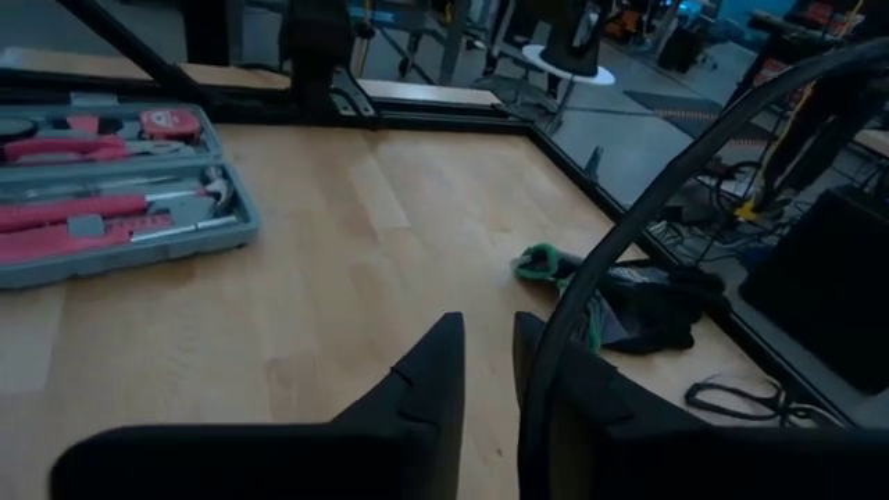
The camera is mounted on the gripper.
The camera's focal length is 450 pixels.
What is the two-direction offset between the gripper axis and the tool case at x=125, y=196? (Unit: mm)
To center the tool case at x=125, y=196 on the tool axis, the gripper moves 303 millimetres left and 39 millimetres down.

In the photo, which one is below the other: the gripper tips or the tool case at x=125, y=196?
The gripper tips appear below the tool case at x=125, y=196 in the photo.

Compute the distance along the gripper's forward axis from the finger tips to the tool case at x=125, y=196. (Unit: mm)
In the gripper's forward direction, the gap from the tips to the tool case measures 299 millimetres.

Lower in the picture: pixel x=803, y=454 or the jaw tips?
In the picture, pixel x=803, y=454 appears lower than the jaw tips.

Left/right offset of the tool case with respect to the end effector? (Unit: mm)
The left/right gap between the gripper fingers and the tool case measures 303 millimetres left.

